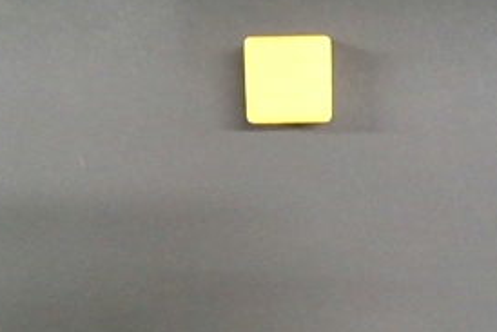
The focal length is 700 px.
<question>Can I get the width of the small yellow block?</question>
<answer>My estimate is 4.9 centimeters.</answer>
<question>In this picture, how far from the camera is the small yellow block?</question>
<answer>Maybe 40.6 centimeters.</answer>
